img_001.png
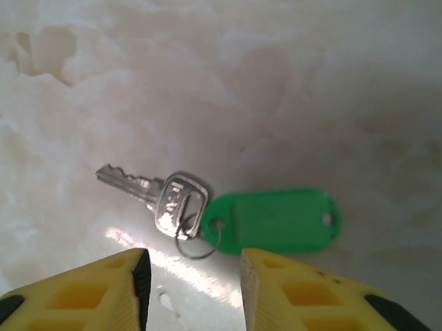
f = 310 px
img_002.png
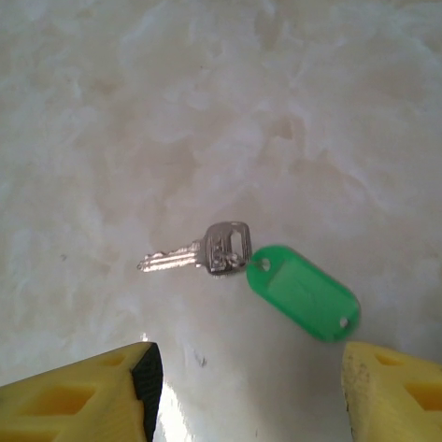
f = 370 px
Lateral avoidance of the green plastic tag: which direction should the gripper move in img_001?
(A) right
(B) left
B
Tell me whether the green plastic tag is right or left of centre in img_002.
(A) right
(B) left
A
